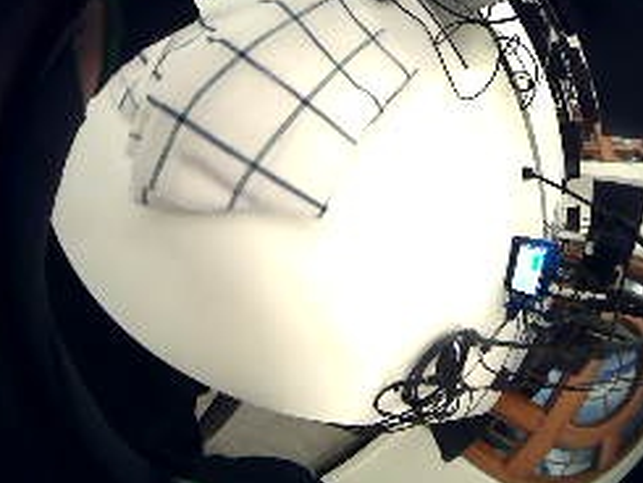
**Question:** How far is the point at (331, 216) from me, looking through this camera?
**Answer:** That's 7.4in.

**Question:** Guess how far the point at (269, 195) is from the lens.
**Answer:** It's roughly 5.3in from the lens.

**Question:** Figure out whether the point at (282, 221) or the point at (436, 313) is nearer the camera.
**Answer:** The point at (282, 221) is nearer the lens.

**Question:** how much behind the point at (229, 316) is the point at (355, 408)
**Answer:** Something like 2.3in.

**Question:** Can you tell how far the point at (232, 337) is from the camera?
**Answer:** I'd estimate 6.7in.

**Question:** Please estimate how far the point at (229, 316) lies from the point at (282, 221).
**Answer:** Looks like 3.8in.

